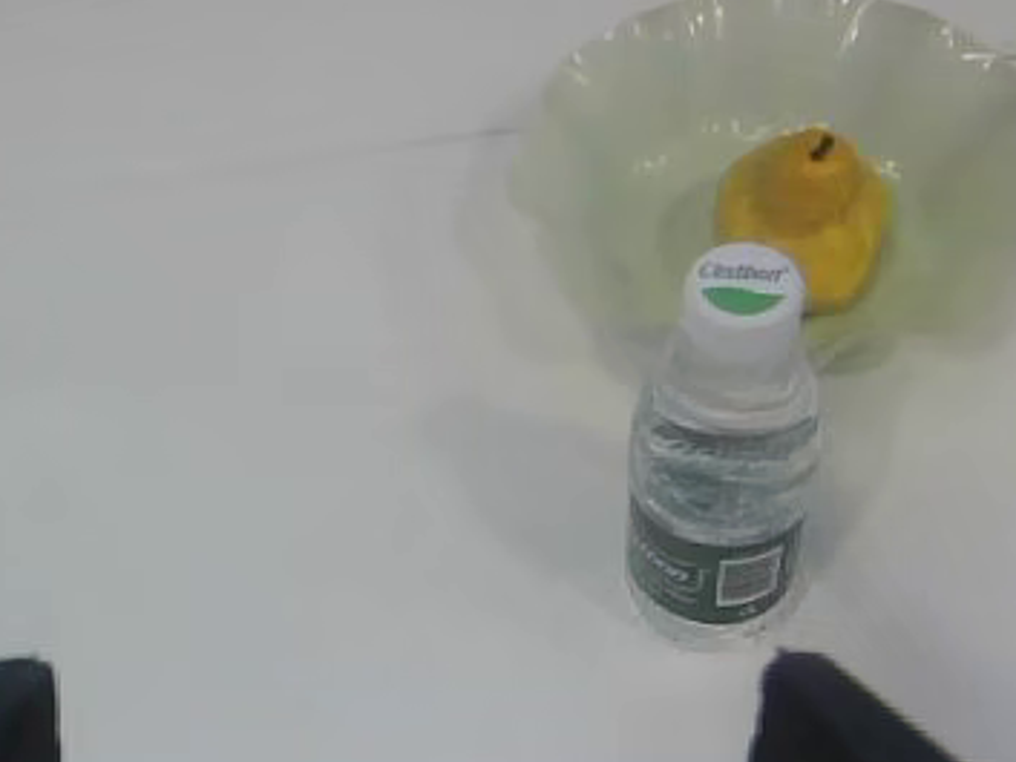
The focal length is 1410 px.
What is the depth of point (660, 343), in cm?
60.1
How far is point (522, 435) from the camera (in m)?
0.582
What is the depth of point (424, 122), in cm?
70.1
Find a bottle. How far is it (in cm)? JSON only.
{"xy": [729, 432], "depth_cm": 41.2}
